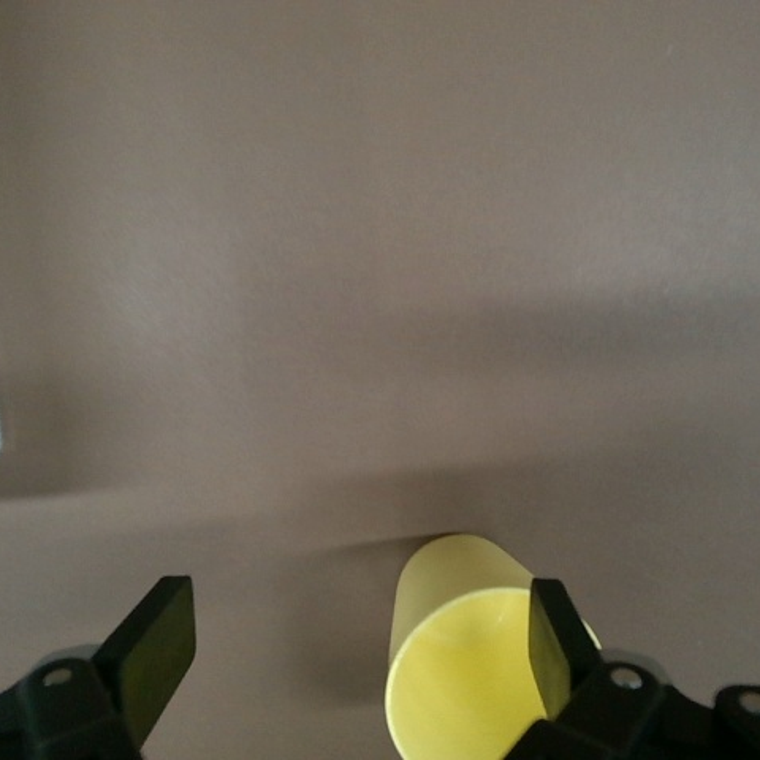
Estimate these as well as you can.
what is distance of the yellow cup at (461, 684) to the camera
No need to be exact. 25 cm
